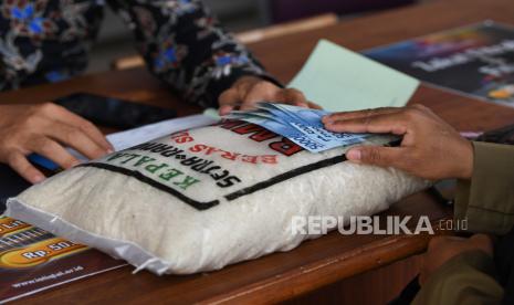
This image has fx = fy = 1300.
Determine the distance from the white rice sack @ [206, 198] to the surface at [259, 167].
A) 13 centimeters
B) 25 centimeters
C) 3 centimeters
D) 6 centimeters
Answer: D
Measure how far the surface at [496, 206] and the paper sheet on table @ [350, 81] are from each other.
A) 36 centimeters
B) 74 centimeters
Answer: A
Please compare the white rice sack @ [206, 198] and the paper sheet on table @ [350, 81] and say which is nearer to the camera.
A) the white rice sack
B) the paper sheet on table
Answer: A
Compared with the surface at [181, 91], is the surface at [496, 206] farther from the camera?
A) No
B) Yes
Answer: A
Say how far the surface at [97, 102] is from the surface at [181, 91].
A) 3 centimeters
B) 7 centimeters
C) 12 centimeters
D) 4 centimeters
Answer: C
Depth comparison between the surface at [259, 167] and the surface at [97, 102]: which is farther?
A) the surface at [97, 102]
B) the surface at [259, 167]
Answer: A
